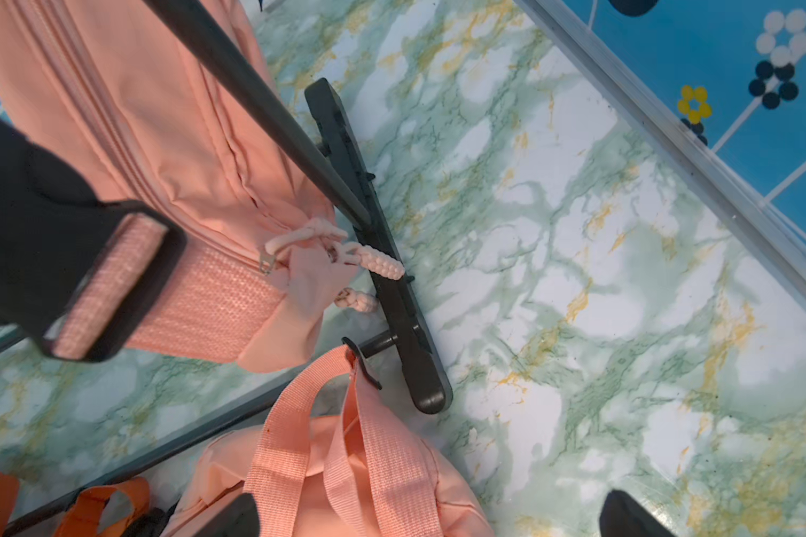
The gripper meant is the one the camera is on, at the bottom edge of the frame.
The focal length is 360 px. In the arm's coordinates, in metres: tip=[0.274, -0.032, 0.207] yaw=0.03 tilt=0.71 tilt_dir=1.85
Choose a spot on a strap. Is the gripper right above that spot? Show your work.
Strap: at (274, 483)
Where the gripper would land: (475, 435)
Offset right in the picture ≈ -0.137 m
Offset up in the picture ≈ -0.029 m
Picture right, in the arm's axes = (cos(yaw), sin(yaw)) = (cos(0.03), sin(0.03)) = (1.000, 0.030)
Picture up, in the arm's axes = (-sin(yaw), cos(yaw)) = (-0.030, 1.000)
Move = offset right × picture right + offset up × picture up = -0.137 × (1.000, 0.030) + (-0.029) × (-0.030, 1.000) = (-0.136, -0.033) m
New position = tip + move = (0.274, -0.032) + (-0.136, -0.033) = (0.138, -0.065) m
Length of the move = √((-0.136)² + (-0.033)²) = 0.140 m
Lined up (within 0.02 m)? 0.140 ≥ 0.02, so no
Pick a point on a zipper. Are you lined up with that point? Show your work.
Zipper: at (56, 42)
Where the gripper would land: (475, 435)
Offset right in the picture ≈ -0.151 m
Offset up in the picture ≈ 0.159 m
Picture right, in the arm's axes = (cos(yaw), sin(yaw)) = (cos(0.03), sin(0.03)) = (1.000, 0.030)
Picture up, in the arm's axes = (-sin(yaw), cos(yaw)) = (-0.030, 1.000)
Move = offset right × picture right + offset up × picture up = -0.151 × (1.000, 0.030) + 0.159 × (-0.030, 1.000) = (-0.156, 0.154) m
New position = tip + move = (0.274, -0.032) + (-0.156, 0.154) = (0.118, 0.122) m
Length of the move = √((-0.156)² + 0.154²) = 0.219 m
Lined up (within 0.02 m)? 0.219 ≥ 0.02, so no
